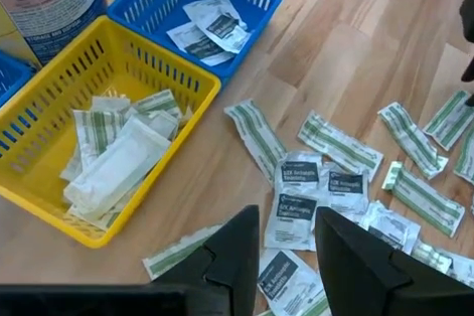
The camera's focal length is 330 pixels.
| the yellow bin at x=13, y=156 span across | 11.5 centimetres |
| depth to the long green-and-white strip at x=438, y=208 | 31.9 centimetres |
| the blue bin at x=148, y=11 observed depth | 30.2 centimetres |
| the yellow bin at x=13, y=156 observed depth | 24.0 centimetres |
